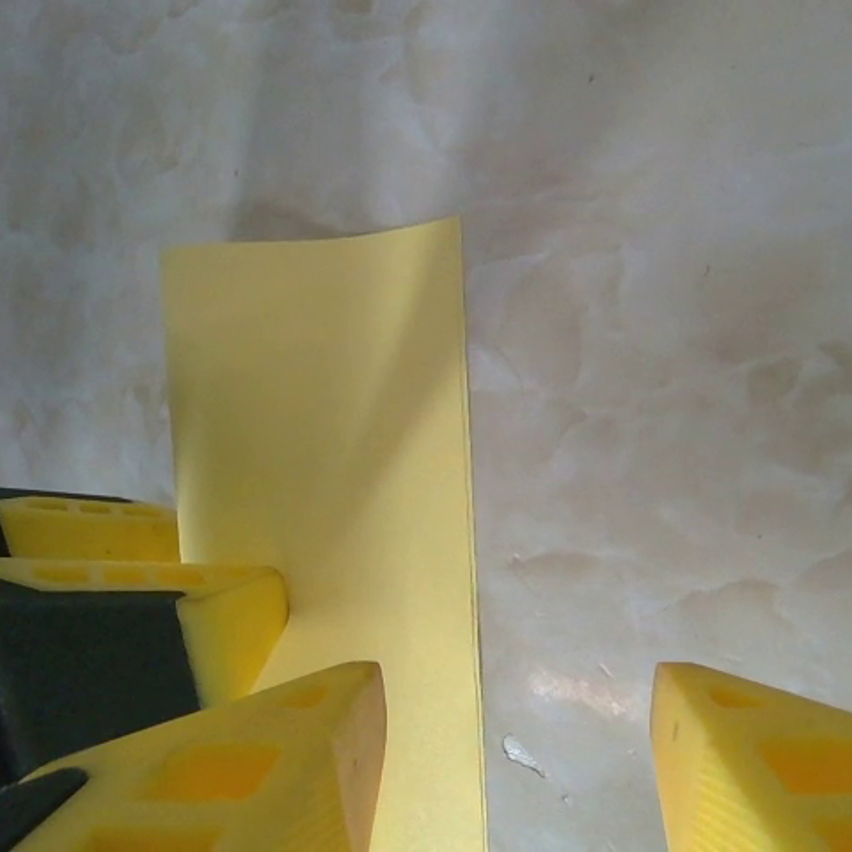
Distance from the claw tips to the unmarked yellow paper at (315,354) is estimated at 0.122m.
